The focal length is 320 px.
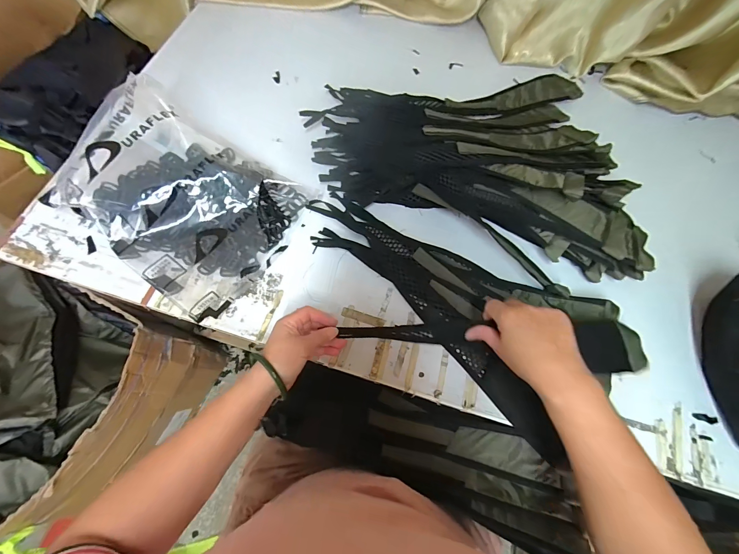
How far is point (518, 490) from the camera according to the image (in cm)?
45.1

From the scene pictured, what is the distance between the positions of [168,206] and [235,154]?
6.60 inches

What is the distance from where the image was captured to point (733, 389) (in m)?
0.445

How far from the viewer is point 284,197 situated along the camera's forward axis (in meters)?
0.564

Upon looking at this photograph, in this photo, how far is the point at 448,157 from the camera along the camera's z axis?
1.737 ft

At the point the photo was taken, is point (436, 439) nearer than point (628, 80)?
Yes

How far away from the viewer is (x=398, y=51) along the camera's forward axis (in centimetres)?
71.9

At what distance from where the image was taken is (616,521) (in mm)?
285

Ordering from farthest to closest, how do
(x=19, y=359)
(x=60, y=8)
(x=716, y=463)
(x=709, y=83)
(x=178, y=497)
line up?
(x=60, y=8) > (x=19, y=359) > (x=709, y=83) > (x=716, y=463) > (x=178, y=497)

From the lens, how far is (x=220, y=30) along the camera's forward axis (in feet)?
2.294

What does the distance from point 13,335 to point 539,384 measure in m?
1.007

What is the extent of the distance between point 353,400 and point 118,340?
2.474 feet

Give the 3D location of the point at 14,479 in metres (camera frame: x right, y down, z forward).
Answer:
(-0.660, 0.377, 0.597)

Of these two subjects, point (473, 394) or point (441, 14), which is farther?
point (441, 14)

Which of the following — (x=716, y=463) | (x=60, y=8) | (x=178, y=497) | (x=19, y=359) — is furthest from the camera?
(x=60, y=8)

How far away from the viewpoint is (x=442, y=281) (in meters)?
0.511

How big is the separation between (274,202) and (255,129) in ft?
0.631

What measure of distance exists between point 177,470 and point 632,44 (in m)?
1.000

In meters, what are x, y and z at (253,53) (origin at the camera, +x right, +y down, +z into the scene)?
(-0.249, -0.478, 0.685)

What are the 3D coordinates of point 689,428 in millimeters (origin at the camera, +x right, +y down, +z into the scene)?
(464, 219, 465)

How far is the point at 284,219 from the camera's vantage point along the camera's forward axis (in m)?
0.543

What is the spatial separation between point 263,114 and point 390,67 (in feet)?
0.973

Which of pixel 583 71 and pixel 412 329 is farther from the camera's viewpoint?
pixel 583 71
